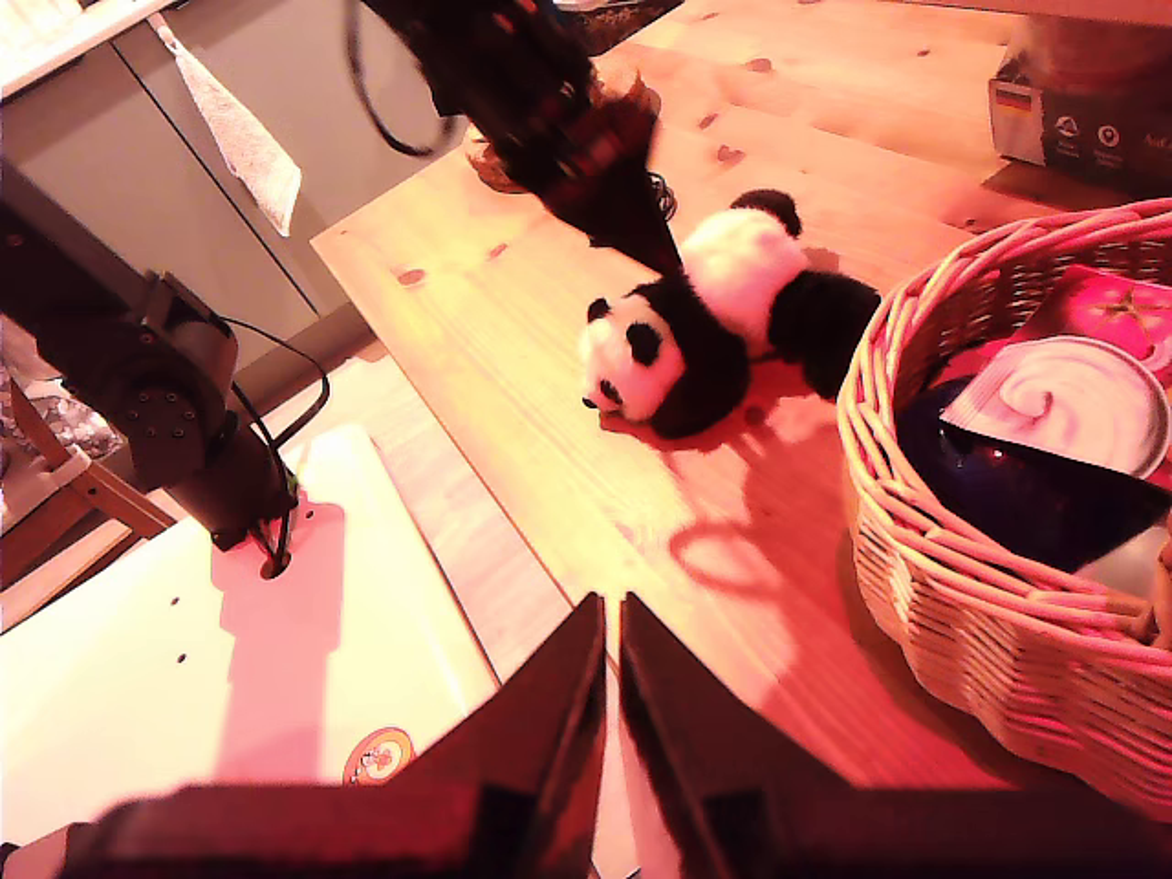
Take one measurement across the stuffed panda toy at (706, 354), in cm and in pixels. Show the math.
True size ≈ 13.9 cm
Endpoints: (621, 416), (821, 271)
Size in pixels = √((821 − 621)² + (416 − 271)²) = 247 px
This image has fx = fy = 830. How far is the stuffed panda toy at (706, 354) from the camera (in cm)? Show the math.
Depth = focal length × true size ÷ size in pixels = 830 × 13.9 ÷ 247 = 46.7 cm
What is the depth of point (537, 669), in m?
0.10
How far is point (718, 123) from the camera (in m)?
0.73
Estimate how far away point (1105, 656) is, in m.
0.20
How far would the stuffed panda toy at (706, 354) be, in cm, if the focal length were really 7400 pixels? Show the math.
Depth = focal length × true size ÷ size in pixels = 7400 × 13.9 ÷ 247 = 416.4 cm
